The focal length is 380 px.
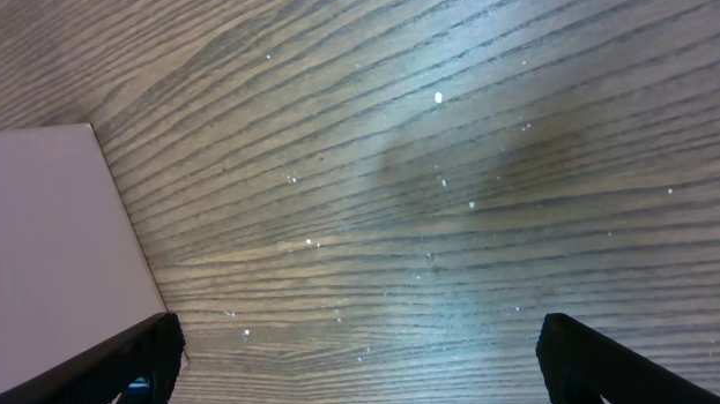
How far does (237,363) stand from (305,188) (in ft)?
0.474

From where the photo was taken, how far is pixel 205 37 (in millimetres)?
199

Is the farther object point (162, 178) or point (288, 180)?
point (162, 178)

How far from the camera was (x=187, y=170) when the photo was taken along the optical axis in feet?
0.748

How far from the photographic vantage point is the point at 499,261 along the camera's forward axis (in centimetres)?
18.4

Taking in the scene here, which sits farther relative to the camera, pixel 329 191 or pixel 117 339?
pixel 329 191

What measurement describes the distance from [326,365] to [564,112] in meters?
0.194

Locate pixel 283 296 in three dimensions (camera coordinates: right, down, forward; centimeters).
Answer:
(-4.7, 5.8, 23.2)

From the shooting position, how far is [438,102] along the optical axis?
171mm

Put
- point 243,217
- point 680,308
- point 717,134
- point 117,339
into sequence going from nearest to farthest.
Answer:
point 117,339
point 717,134
point 680,308
point 243,217

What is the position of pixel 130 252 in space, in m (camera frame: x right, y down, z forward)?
(-0.157, 0.034, 0.252)

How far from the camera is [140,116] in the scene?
0.228m

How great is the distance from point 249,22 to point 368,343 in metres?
0.189

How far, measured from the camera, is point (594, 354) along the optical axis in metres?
0.073

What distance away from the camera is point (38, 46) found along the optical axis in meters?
0.238

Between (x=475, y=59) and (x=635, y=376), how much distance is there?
0.134m

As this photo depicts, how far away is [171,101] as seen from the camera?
21.7cm

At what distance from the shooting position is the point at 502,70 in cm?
16.0

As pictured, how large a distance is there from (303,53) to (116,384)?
0.158 metres

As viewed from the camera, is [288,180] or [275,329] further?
[275,329]

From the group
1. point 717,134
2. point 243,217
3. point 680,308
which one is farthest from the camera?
point 243,217

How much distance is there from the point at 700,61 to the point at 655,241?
72 mm

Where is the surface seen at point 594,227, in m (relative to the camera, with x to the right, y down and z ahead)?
(0.104, 0.011, 0.166)
